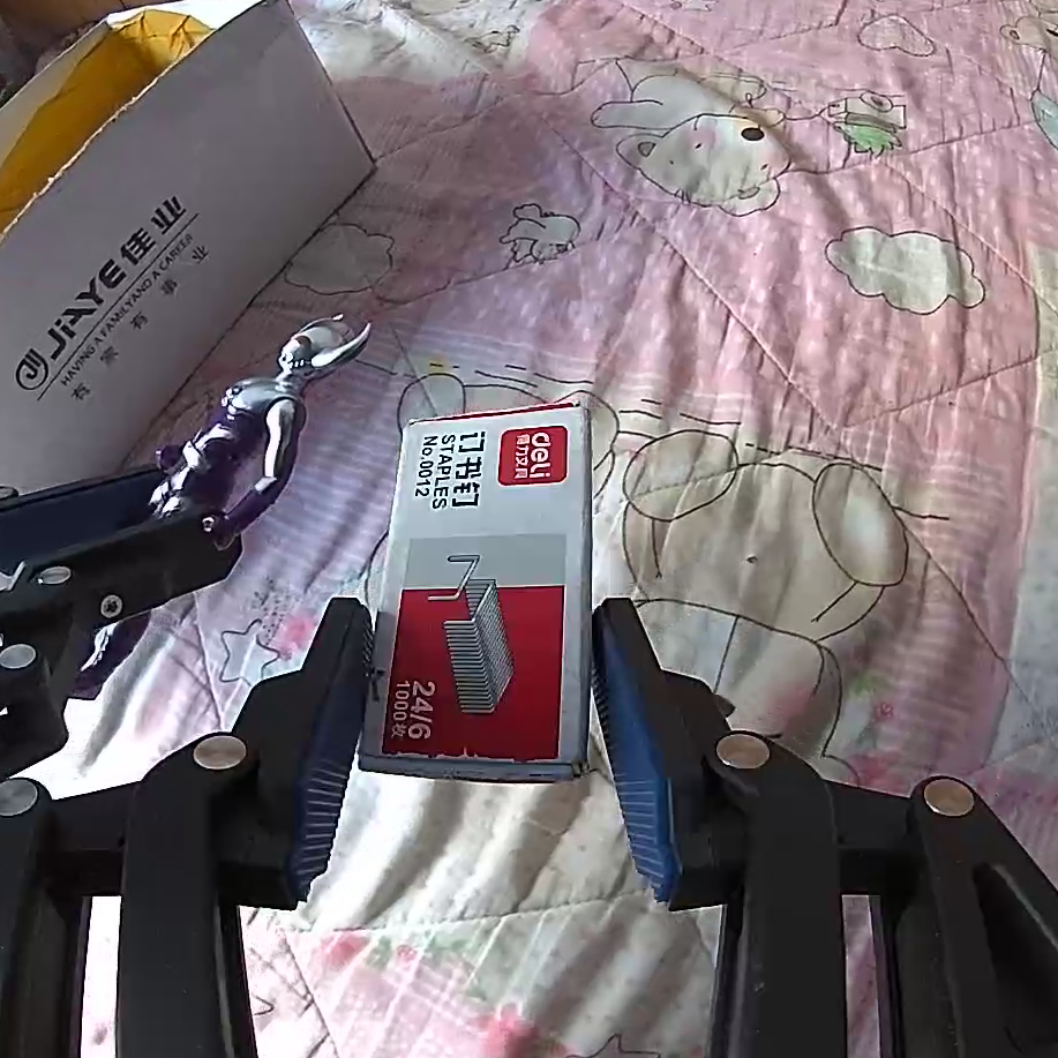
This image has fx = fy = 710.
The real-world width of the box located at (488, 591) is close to 37 mm.
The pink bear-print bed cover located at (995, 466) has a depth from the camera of 190 mm.
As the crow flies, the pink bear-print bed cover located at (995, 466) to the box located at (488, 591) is 184 mm.
